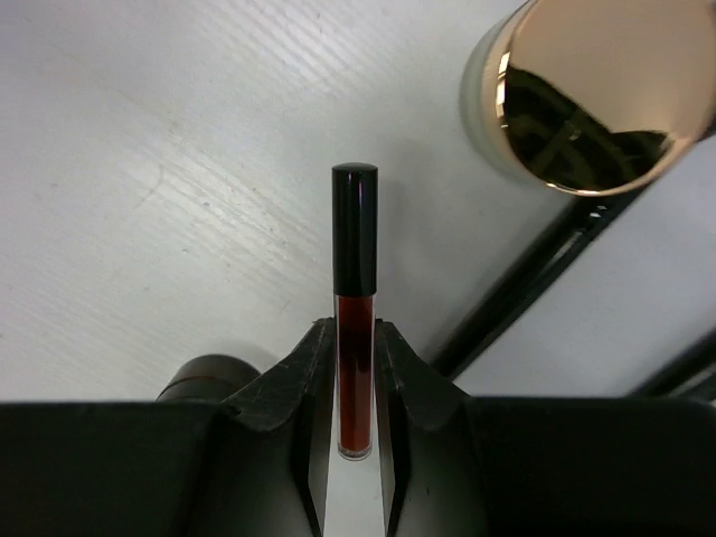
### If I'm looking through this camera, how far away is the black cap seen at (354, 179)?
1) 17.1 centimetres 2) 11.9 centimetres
2

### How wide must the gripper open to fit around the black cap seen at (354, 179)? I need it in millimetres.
12 millimetres.

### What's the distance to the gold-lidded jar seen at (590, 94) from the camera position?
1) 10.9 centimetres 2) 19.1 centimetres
1

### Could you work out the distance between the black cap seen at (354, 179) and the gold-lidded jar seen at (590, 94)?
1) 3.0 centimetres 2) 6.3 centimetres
2

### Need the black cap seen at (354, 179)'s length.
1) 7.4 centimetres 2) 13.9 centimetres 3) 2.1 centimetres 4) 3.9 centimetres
4

